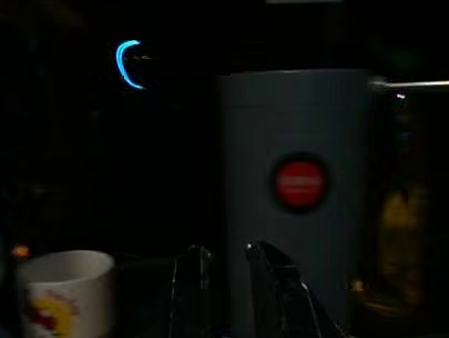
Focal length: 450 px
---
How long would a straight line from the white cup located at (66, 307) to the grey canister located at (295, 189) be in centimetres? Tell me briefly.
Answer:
Around 20.4 centimeters, point to point.
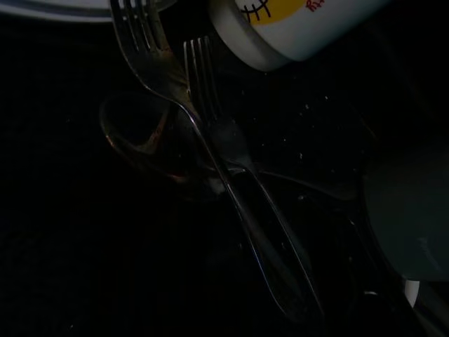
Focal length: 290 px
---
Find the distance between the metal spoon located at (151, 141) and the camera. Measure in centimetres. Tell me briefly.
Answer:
Its depth is about 10.2 centimeters.
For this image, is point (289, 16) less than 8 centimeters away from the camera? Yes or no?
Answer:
no
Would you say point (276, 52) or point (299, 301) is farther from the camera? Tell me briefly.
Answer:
Point (276, 52).
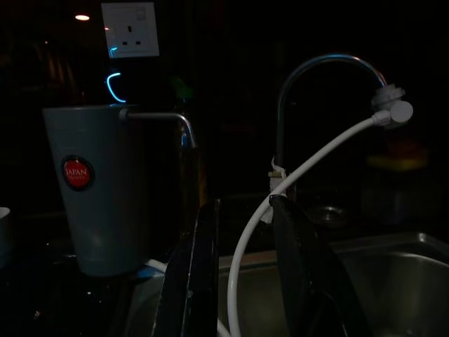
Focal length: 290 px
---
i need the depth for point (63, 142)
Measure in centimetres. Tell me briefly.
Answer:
Depth: 36.1 centimeters.
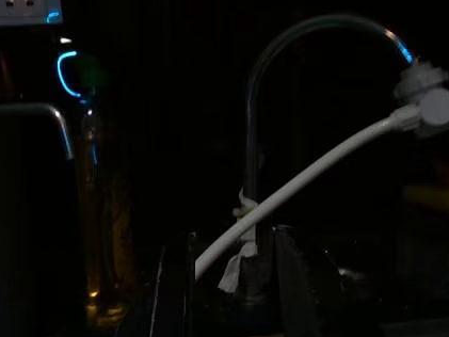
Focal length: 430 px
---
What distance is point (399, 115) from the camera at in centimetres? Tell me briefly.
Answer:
36.5 centimeters.
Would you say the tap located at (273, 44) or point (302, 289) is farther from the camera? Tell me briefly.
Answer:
The tap located at (273, 44), by depth.
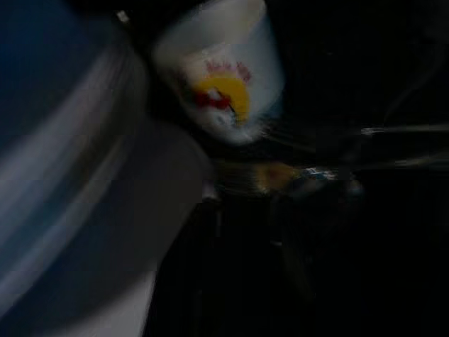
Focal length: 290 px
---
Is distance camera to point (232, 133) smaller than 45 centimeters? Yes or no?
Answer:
yes
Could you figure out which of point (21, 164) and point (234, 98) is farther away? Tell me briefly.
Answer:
Point (234, 98) is further.
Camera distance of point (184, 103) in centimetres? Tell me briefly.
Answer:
Roughly 21.1 centimeters from the viewpoint.
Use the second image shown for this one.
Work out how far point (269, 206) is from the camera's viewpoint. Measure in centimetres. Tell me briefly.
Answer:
Somewhere near 10.1 centimeters.
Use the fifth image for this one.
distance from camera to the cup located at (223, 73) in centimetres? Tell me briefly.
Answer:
Roughly 18.3 centimeters from the viewpoint.
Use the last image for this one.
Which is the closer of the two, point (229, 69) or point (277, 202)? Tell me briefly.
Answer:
Point (277, 202) is nearer.
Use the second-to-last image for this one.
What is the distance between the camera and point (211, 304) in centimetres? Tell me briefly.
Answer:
49.2 centimeters or so.
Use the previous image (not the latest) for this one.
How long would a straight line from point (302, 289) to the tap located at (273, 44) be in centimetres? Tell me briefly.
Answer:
That's roughly 36.3 centimeters.
